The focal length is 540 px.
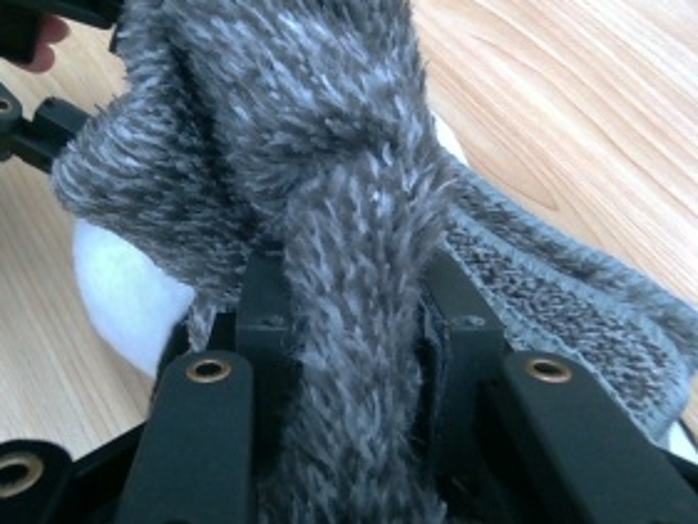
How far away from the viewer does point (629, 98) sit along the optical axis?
29.3 centimetres

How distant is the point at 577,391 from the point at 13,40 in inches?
8.81

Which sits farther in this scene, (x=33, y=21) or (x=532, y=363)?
(x=33, y=21)

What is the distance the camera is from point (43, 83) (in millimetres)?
299

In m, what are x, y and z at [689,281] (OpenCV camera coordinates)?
(0.150, 0.009, 0.252)

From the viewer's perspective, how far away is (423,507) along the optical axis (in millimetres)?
78

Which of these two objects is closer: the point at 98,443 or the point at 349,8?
the point at 349,8

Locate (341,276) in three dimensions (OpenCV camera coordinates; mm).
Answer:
(-1, 2, 79)

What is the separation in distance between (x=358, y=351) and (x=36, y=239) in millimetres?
241

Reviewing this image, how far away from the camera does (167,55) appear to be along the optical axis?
0.283 feet

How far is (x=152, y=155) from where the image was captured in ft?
0.288

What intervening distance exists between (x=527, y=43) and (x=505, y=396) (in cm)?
28.7

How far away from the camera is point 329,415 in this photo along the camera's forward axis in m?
0.075

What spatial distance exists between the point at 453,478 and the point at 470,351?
2.0cm

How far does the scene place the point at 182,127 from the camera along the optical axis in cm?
8.8

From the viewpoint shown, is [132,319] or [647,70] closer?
[132,319]

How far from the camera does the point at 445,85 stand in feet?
0.971

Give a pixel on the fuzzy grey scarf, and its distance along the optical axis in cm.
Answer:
(321, 142), 8.3 cm
